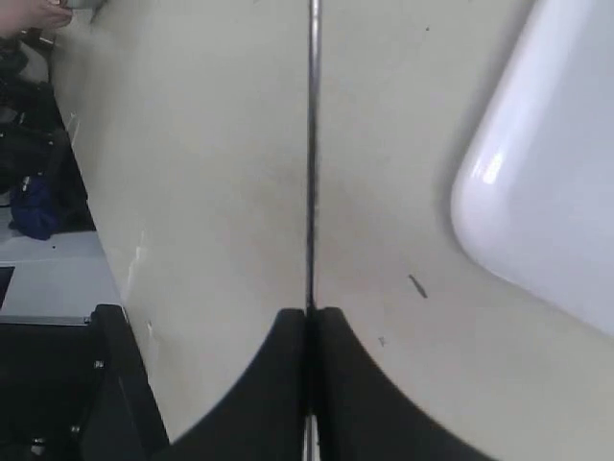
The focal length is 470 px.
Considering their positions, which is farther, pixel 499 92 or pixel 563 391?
pixel 499 92

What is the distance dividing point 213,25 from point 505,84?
374 millimetres

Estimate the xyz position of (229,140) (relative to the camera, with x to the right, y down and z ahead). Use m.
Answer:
(-0.065, -0.060, 0.404)

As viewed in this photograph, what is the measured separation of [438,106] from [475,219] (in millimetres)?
64

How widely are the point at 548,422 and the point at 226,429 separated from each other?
0.137 meters

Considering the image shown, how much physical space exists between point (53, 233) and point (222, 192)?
1.302 metres

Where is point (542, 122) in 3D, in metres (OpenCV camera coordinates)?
(0.092, -0.034, 0.184)

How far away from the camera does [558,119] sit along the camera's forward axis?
17.9cm

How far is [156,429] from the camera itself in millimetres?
389

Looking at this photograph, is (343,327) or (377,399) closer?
(377,399)

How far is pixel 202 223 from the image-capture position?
409 millimetres

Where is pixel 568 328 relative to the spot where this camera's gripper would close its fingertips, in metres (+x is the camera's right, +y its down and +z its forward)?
(0.088, 0.006, 0.042)

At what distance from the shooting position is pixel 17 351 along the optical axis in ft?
1.355

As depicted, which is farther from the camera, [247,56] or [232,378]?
[247,56]

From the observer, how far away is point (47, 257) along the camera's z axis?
1461mm

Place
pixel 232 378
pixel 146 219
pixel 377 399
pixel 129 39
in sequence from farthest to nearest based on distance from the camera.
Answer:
pixel 129 39
pixel 146 219
pixel 232 378
pixel 377 399

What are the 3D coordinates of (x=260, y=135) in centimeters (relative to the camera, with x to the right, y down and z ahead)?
(-3.5, -5.8, 36.3)

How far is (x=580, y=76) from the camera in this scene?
0.578ft

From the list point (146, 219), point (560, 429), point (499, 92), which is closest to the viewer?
point (560, 429)

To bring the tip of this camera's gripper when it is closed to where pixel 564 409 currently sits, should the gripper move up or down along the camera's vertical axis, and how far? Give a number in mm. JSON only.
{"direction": "down", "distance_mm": 32}

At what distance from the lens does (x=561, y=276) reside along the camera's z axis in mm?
166

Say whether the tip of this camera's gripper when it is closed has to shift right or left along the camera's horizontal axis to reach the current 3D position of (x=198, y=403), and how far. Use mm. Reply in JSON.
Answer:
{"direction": "left", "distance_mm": 80}

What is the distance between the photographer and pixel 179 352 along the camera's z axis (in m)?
0.387

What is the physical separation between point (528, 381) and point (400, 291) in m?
0.067

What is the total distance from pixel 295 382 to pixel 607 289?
122 mm

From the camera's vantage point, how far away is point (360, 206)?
0.843 feet

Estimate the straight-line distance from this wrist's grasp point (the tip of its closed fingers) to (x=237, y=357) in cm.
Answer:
21.5
